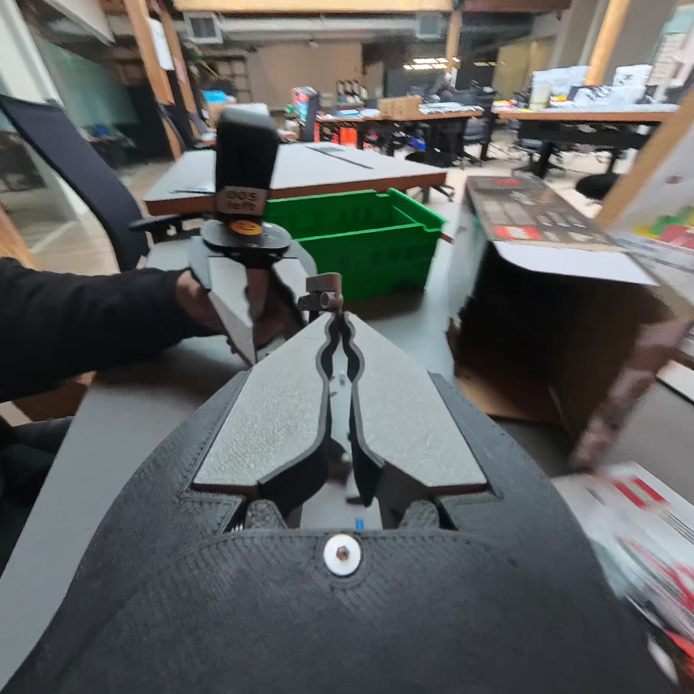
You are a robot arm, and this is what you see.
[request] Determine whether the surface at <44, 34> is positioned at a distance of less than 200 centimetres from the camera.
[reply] Nope.
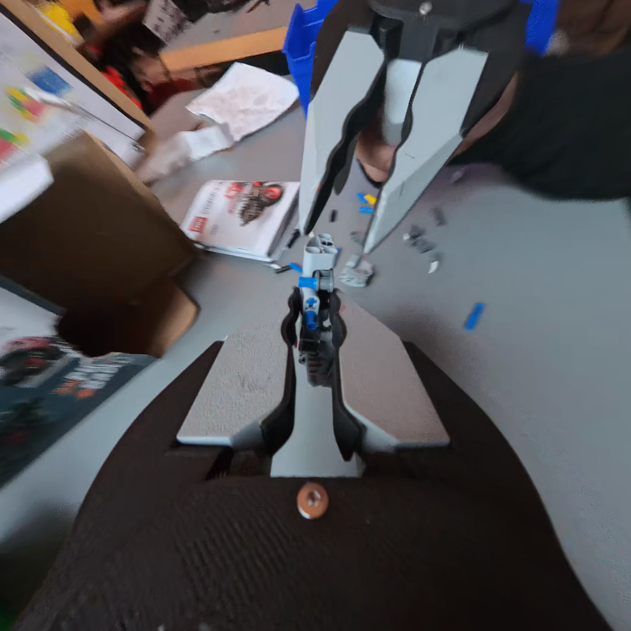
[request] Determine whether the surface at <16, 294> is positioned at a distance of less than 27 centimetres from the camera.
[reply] Yep.
